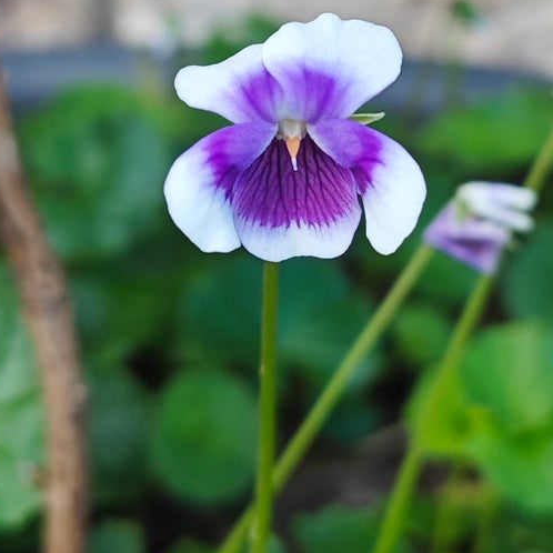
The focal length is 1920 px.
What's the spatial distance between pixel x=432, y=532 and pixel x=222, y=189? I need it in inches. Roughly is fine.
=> 5 in
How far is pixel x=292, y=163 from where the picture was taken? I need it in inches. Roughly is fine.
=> 7 in
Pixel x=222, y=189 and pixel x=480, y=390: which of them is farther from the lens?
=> pixel x=480, y=390
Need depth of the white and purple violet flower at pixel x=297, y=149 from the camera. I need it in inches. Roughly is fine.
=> 7 in
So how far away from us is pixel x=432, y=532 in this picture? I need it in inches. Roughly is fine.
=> 11 in
